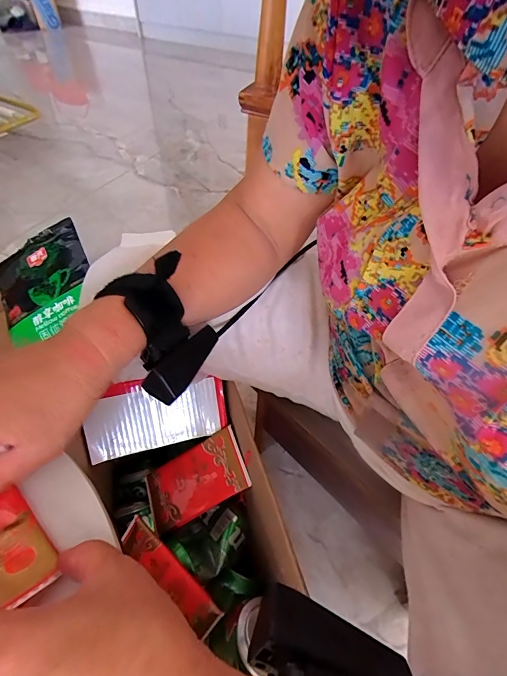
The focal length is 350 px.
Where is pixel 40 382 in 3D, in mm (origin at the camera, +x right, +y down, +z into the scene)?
(-118, 25, 195)

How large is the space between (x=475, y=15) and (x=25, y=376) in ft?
0.88

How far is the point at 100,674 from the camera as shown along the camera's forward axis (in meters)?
0.12

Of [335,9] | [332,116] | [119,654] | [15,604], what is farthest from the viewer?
[332,116]

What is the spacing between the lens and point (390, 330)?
212 millimetres

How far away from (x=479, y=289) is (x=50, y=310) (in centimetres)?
79.0

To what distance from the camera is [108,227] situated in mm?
1161

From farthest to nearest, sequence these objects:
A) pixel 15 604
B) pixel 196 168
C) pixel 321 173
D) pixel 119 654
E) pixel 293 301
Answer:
pixel 196 168
pixel 293 301
pixel 321 173
pixel 15 604
pixel 119 654

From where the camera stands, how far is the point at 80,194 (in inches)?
49.88

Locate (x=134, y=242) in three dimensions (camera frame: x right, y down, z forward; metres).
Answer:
(-0.341, -0.274, 1.011)

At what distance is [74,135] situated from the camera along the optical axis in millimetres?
1631

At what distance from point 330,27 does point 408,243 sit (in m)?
0.13

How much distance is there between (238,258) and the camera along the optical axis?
0.992 ft

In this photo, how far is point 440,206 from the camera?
169 millimetres

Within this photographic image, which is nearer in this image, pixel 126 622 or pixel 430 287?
pixel 126 622

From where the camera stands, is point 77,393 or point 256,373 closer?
point 77,393

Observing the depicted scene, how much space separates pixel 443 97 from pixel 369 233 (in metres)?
0.07

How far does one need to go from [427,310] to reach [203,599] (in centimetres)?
38.5

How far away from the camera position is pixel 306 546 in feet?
1.88

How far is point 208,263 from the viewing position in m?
0.29

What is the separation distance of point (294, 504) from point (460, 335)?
20.23 inches

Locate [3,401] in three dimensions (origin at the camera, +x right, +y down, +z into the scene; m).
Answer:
(-0.127, 0.032, 0.178)
